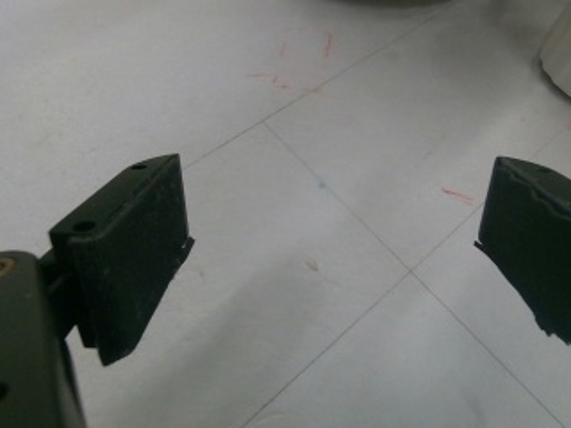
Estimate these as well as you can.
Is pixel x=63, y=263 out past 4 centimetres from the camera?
Yes.
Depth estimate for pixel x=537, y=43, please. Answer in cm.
~20.2 centimetres.
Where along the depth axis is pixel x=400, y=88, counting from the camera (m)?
~0.187 metres.
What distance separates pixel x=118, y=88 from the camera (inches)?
~7.3 inches.
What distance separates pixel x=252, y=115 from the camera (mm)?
~179 millimetres.
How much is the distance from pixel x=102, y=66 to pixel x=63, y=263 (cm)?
~15.1 centimetres.
